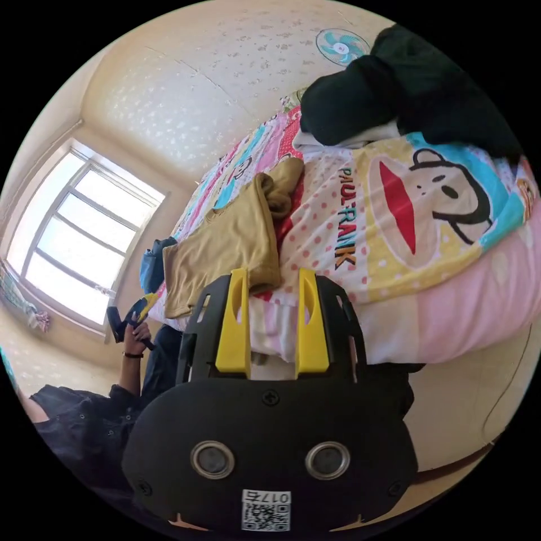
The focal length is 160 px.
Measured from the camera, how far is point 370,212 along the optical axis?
16.4cm

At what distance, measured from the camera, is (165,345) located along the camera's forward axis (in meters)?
0.55

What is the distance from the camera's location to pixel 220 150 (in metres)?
1.44

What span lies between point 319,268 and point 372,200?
118mm

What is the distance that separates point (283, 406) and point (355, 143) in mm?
413

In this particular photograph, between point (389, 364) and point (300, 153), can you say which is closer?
point (389, 364)

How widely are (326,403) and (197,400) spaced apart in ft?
0.14

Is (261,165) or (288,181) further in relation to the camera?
(261,165)

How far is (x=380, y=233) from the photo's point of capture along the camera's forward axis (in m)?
0.15

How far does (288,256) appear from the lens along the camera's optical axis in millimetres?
220

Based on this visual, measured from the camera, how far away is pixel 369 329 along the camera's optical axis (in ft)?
0.44

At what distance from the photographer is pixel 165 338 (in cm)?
57.1

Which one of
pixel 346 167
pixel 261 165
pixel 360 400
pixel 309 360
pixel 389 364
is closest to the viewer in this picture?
pixel 360 400

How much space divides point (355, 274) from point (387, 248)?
4.6 cm

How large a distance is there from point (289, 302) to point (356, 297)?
0.08 m

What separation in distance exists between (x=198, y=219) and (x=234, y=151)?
0.99 metres

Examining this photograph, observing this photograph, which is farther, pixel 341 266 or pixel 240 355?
pixel 341 266

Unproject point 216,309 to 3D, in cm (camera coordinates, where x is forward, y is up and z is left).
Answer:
(8.3, -1.9, 2.9)

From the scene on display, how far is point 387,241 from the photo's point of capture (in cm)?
13.8

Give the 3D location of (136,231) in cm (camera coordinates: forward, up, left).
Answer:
(157.7, 56.5, 173.0)

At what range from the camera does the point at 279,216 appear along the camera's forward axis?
256 millimetres

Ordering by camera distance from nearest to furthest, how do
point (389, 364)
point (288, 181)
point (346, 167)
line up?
point (389, 364) < point (346, 167) < point (288, 181)

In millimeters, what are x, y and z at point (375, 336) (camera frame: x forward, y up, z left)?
(130, -61, -105)
